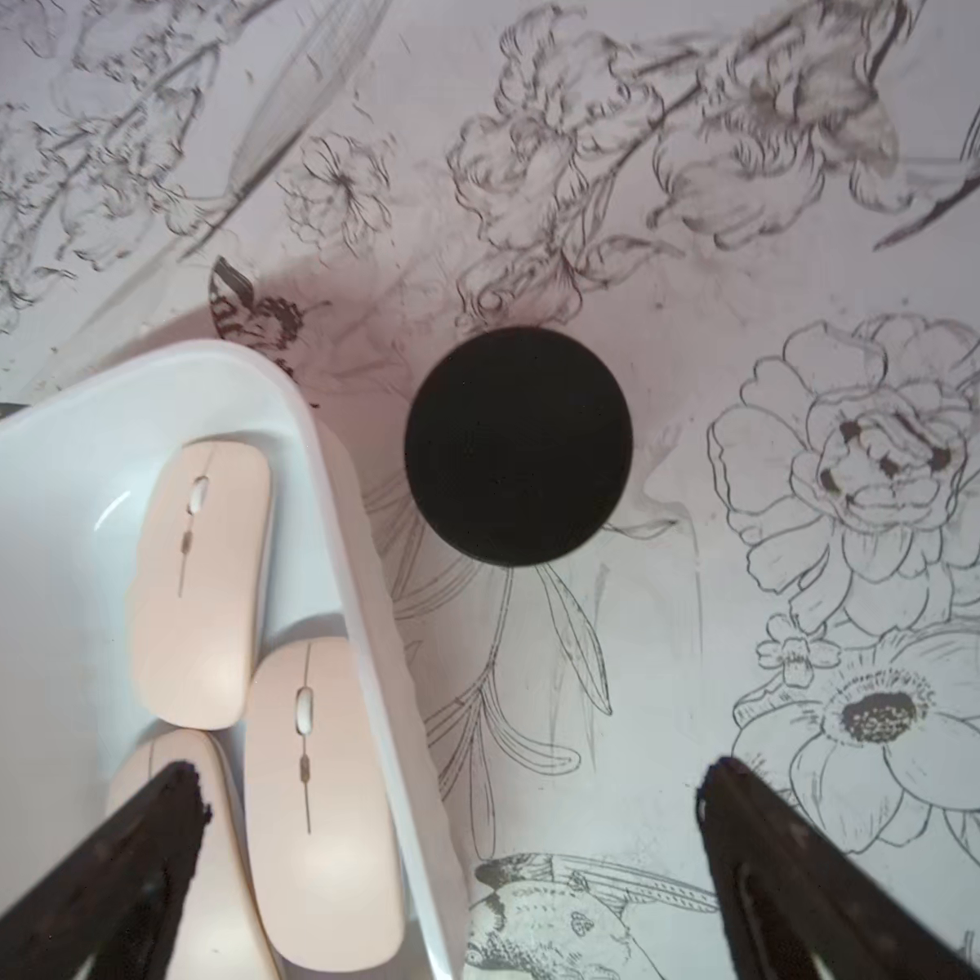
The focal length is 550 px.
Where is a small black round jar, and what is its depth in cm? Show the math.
Location: (517, 446)
Endpoints: (403, 447), (633, 447)
Apparent size = 633 - 403 = 230 px
Physical size ~ 6.9 cm
Distance from the camera = focal length * physical size / apparent size = 550 * 6.9 / 230 = 16.5 cm
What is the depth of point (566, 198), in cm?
23.6
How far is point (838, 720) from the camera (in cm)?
19.1
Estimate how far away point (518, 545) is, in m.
0.16
